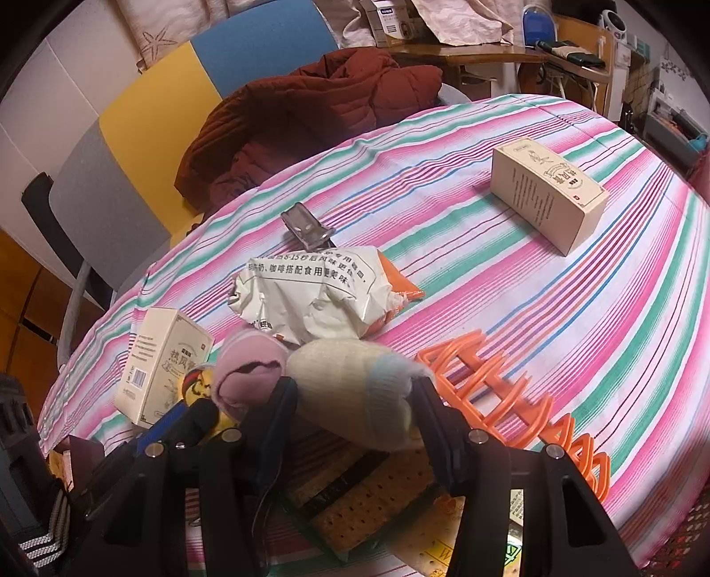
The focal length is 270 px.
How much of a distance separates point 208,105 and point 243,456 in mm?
856

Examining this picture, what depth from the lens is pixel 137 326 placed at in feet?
0.832

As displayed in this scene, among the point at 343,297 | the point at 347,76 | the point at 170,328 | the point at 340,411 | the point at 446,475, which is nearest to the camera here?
the point at 446,475

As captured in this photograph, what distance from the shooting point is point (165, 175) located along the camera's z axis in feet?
1.985

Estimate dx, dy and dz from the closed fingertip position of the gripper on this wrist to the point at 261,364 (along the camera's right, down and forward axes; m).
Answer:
(-0.049, -0.009, 0.005)

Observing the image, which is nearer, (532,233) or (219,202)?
(532,233)

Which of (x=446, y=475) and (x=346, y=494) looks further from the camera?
(x=346, y=494)

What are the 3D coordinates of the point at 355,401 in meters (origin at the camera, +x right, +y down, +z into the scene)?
(0.001, 0.036, 0.106)

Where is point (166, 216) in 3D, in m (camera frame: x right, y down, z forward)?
(-0.609, -0.307, 0.699)

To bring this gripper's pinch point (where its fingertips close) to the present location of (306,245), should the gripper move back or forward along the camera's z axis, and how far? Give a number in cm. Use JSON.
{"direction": "forward", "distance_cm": 5.9}

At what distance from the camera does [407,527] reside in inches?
4.17

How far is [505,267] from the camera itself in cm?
18.0

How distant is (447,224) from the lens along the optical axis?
0.699 feet

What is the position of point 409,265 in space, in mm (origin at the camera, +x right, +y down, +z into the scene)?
(43, -35, 205)

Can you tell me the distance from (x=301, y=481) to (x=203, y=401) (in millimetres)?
74

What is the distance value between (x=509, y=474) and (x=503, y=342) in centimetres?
11.8

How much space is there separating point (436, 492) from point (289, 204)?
11.58 inches

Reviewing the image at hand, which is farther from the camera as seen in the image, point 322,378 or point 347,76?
point 347,76

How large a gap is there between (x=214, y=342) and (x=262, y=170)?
0.450 meters

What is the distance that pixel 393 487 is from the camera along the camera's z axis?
119mm

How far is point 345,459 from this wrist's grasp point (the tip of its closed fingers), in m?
0.045

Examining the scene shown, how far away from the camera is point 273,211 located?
285 mm

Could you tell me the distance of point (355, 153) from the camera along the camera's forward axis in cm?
29.3

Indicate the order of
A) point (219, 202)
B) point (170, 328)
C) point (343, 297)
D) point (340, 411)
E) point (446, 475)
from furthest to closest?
point (219, 202) > point (170, 328) > point (343, 297) > point (340, 411) > point (446, 475)

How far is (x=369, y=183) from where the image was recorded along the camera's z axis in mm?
260

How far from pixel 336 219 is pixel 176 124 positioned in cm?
71.2

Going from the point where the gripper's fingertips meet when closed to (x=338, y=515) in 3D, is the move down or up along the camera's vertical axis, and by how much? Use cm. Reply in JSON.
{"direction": "down", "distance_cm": 7.4}
